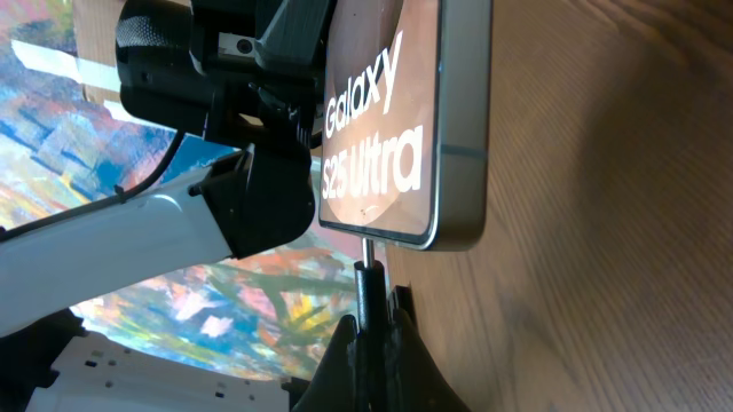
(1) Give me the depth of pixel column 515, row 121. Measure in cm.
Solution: 38.7 centimeters
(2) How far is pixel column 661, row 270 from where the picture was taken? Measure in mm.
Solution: 217 millimeters
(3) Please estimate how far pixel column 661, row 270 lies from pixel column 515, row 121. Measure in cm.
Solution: 21.2 centimeters
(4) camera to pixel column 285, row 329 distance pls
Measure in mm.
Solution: 1270 millimeters
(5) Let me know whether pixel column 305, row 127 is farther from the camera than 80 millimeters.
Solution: yes
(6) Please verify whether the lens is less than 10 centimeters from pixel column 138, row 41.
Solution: no
